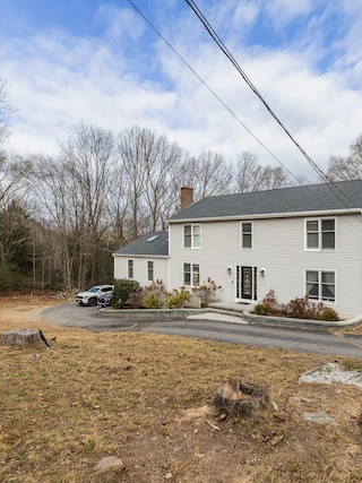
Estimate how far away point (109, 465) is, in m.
2.924
